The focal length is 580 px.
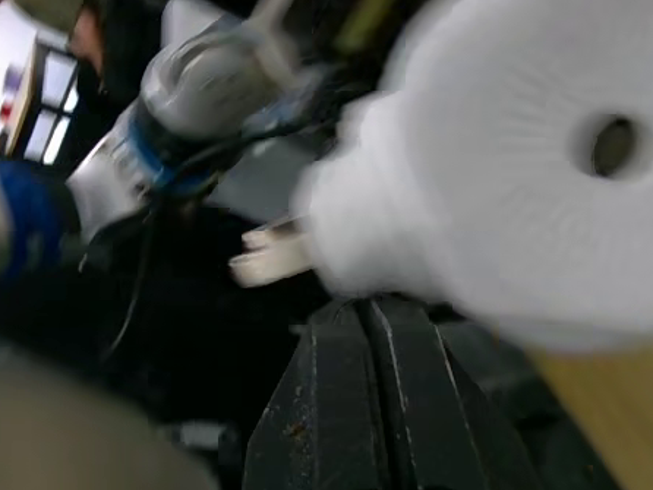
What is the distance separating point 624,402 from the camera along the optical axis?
0.293 m

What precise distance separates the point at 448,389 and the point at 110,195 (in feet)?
1.013

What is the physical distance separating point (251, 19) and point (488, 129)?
11.9 cm

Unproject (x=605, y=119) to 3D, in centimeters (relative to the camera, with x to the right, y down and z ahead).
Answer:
(3.9, -1.7, 8.0)

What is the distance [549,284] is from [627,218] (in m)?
0.015

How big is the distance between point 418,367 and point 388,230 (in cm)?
2.6

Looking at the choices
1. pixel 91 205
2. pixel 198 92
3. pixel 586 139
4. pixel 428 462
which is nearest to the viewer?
pixel 428 462

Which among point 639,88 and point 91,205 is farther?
point 91,205

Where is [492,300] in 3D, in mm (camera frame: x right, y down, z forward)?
(24, 8, 81)

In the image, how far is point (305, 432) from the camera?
6.2 cm

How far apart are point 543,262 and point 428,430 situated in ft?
0.106

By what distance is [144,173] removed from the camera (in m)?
0.324

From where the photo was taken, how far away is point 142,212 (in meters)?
0.336

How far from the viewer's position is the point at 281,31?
0.178 m

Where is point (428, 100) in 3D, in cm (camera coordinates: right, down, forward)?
(1.4, -2.0, 7.8)

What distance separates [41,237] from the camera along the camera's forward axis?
0.338m

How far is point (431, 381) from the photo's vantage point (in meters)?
0.068

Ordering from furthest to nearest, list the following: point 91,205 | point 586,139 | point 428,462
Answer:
1. point 91,205
2. point 586,139
3. point 428,462

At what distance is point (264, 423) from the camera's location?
0.070 metres

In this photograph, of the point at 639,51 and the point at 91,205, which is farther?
the point at 91,205

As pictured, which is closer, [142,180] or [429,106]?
[429,106]

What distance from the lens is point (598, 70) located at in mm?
77

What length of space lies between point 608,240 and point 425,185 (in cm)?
2.7
